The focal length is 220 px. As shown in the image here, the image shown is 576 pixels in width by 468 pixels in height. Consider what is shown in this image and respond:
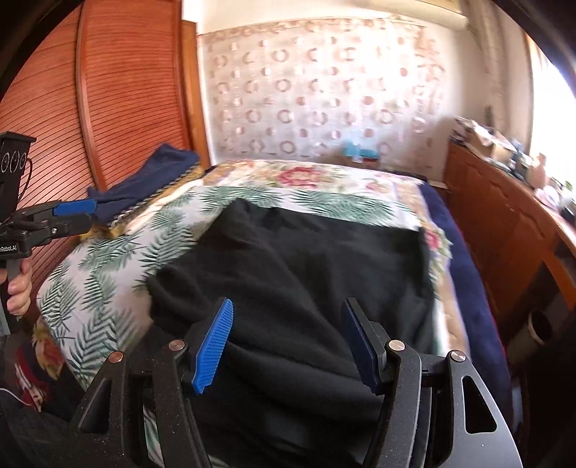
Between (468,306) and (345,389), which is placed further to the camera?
(468,306)

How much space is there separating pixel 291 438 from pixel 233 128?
7.887ft

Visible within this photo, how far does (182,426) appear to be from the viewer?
4.0 centimetres

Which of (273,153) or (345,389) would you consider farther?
(273,153)

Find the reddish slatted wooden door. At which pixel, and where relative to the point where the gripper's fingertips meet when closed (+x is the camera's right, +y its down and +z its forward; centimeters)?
(126, 90), offset (-77.6, -79.7, 56.5)

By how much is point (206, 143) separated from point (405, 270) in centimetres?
243.9

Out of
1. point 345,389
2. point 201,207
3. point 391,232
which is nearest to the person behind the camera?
point 345,389

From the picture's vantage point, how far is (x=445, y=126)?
1392 mm

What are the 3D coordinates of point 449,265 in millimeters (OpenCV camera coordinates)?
(539, 61, 608)

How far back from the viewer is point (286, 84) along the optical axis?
5.392 ft

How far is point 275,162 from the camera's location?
4.754 ft

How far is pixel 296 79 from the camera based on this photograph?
5.227ft

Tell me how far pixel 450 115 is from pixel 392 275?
205.1cm

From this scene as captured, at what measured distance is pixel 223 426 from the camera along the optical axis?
0.13 m

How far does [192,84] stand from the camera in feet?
5.45

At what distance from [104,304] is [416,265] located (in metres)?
0.39

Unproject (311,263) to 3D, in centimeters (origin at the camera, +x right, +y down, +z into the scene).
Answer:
(2.8, 1.8, 25.3)

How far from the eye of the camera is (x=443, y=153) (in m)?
1.53
